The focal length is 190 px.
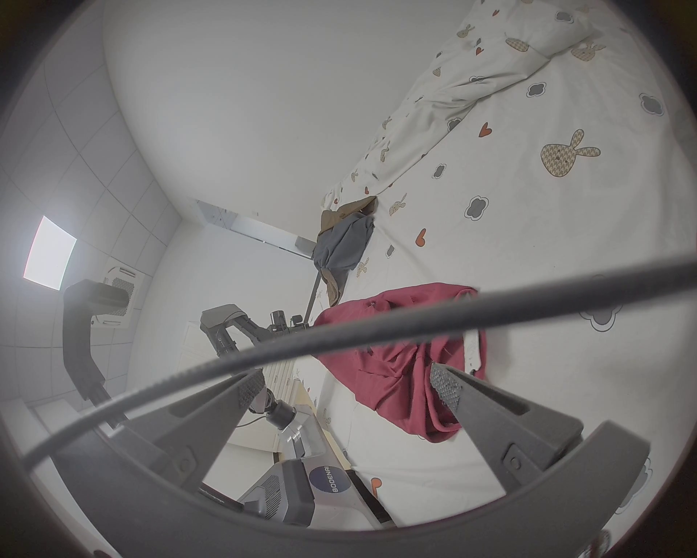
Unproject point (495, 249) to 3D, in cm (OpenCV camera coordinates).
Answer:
(19.9, -4.0, 21.2)

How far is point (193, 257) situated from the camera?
262.3cm

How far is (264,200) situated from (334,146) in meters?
1.114

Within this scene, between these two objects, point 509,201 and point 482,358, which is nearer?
point 482,358

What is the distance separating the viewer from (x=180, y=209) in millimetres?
2465

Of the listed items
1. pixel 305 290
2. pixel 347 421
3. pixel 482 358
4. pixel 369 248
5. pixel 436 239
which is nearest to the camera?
pixel 482 358

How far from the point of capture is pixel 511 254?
18.7 centimetres

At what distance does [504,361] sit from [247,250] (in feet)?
11.574

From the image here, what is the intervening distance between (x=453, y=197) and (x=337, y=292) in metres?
0.572

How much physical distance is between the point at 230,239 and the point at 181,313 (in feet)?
4.903

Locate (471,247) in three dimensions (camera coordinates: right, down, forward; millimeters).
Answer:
(190, -49, 254)

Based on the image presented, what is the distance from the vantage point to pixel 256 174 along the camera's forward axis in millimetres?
1519

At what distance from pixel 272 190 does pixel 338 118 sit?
3.405 feet

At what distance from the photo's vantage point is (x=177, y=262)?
8.167ft

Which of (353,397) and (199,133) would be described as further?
(199,133)

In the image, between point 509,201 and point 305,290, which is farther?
point 305,290

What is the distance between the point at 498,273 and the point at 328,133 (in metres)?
1.284

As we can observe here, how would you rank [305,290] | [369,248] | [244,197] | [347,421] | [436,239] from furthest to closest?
[305,290] > [244,197] > [369,248] > [347,421] > [436,239]

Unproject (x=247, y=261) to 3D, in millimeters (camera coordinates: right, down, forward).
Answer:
(-1722, -315, 2998)

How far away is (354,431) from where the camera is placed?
1.144 ft

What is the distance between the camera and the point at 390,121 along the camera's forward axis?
764 millimetres

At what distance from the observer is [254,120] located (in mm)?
993

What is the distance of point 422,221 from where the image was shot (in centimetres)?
40.4
